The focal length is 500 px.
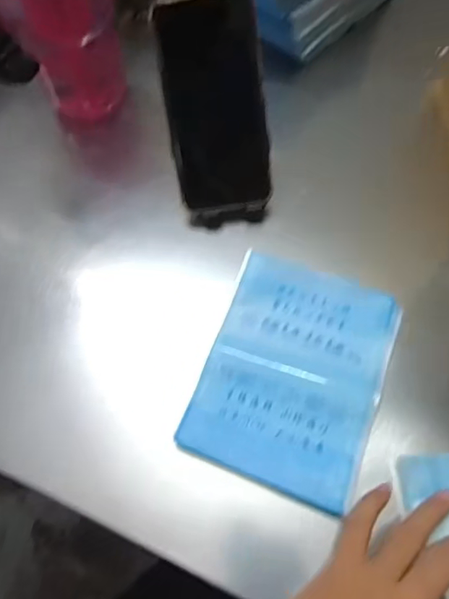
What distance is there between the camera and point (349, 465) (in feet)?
1.115

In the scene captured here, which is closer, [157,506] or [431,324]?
[431,324]

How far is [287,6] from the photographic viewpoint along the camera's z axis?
0.458 m

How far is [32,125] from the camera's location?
0.647m

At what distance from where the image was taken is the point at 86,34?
0.445m

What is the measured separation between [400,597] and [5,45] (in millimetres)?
455

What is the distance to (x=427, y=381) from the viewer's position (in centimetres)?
68.5

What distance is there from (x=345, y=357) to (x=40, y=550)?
0.912m

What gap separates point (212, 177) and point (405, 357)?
42.8cm

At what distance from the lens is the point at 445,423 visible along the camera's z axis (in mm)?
670

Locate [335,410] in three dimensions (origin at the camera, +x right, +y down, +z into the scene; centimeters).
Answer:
(7.7, 7.6, 35.4)

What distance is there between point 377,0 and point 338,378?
0.430m

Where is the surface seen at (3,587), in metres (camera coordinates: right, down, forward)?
(-0.426, 0.554, 0.997)

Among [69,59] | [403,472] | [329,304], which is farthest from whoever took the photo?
[69,59]

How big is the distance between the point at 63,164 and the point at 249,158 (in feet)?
1.260

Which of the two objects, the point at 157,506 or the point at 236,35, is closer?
the point at 236,35

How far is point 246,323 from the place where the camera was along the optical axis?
38.9 centimetres

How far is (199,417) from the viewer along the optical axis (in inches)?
14.13

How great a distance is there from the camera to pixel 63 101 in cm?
50.5

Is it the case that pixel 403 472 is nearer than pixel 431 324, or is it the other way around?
pixel 403 472

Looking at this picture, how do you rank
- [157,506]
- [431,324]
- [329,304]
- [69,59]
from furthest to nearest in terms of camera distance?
[157,506] > [431,324] > [69,59] > [329,304]

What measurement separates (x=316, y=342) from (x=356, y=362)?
0.033 meters

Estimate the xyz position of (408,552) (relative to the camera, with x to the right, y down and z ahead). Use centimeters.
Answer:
(10.8, 14.8, 30.2)
